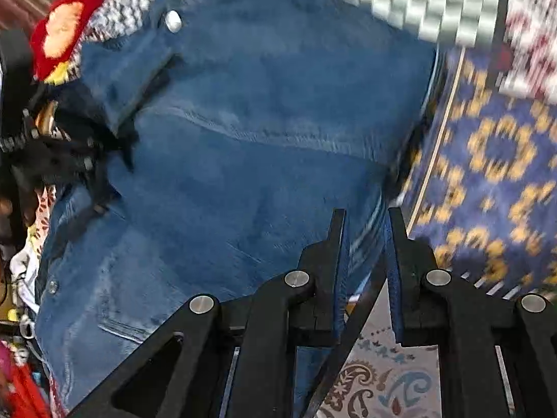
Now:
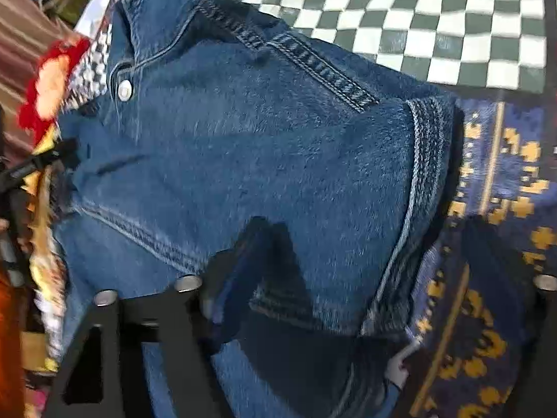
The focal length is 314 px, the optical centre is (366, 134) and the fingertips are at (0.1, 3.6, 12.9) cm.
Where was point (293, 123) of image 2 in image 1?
[331, 51]
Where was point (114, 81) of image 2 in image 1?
[162, 16]
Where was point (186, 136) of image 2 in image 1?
[239, 54]
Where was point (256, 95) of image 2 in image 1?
[301, 31]
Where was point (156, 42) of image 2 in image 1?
out of view
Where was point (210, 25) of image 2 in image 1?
out of view
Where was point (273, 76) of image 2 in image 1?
[316, 20]
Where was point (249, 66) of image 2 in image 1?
[296, 11]
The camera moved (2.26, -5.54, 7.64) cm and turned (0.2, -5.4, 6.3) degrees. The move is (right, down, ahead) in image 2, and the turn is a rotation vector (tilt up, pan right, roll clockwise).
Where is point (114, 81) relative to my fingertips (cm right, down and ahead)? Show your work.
In image 1: (162, 16)
Lens distortion: too large to triangulate
Depth ≈ 21.8 cm
Right of the camera ≈ -23.3 cm
Down from the camera ≈ -4.9 cm
Offset = (right, down, depth) - fingertips = (-23.3, -4.9, 21.8) - (0.1, 3.6, 12.9) = (-23.4, -8.5, 8.9) cm
Between the fingers? no
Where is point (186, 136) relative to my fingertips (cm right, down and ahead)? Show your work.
In image 1: (239, 54)
Lens distortion: too large to triangulate
Depth ≈ 17.4 cm
Right of the camera ≈ -11.3 cm
Down from the camera ≈ 0.1 cm
Offset = (right, down, depth) - fingertips = (-11.3, 0.1, 17.4) - (0.1, 3.6, 12.9) = (-11.4, -3.5, 4.5) cm
Between the fingers? no
